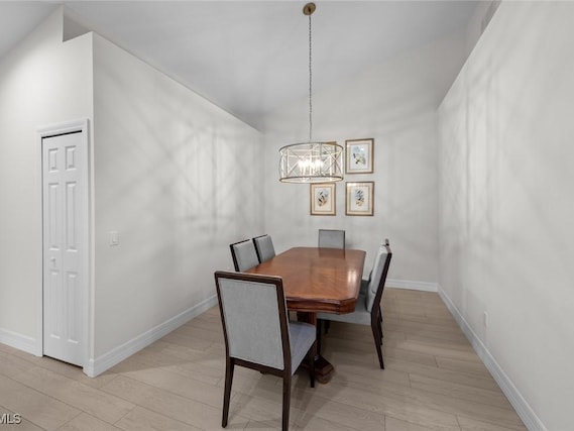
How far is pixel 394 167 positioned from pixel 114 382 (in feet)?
14.1

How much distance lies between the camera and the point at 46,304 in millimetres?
2295

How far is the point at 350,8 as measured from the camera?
10.2 feet

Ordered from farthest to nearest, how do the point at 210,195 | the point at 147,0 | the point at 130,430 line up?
the point at 210,195, the point at 147,0, the point at 130,430

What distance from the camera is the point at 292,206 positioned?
16.3 feet

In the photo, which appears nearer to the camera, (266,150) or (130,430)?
(130,430)

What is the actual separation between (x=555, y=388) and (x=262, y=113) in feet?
16.0

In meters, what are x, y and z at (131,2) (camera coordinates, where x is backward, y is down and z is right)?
(-2.29, -1.80, -1.32)

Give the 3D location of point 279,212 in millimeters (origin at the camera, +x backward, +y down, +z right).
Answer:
(-5042, -55, -139)

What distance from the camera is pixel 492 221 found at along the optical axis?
2241 millimetres

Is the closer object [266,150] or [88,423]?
[88,423]

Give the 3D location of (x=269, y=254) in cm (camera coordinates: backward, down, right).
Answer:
(-328, 47, -21)

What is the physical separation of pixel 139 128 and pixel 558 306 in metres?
3.12

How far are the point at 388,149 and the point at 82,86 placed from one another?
3956 mm

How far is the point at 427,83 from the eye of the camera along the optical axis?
4252 millimetres

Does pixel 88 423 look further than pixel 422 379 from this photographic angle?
No

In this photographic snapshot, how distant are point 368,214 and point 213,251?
8.20 ft

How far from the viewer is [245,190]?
450 cm

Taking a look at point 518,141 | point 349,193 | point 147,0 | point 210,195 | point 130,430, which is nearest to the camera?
point 130,430

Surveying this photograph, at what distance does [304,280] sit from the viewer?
7.13 ft

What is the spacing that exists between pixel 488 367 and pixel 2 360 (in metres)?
3.96

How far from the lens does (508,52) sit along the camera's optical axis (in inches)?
77.5

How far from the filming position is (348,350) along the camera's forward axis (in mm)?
2527
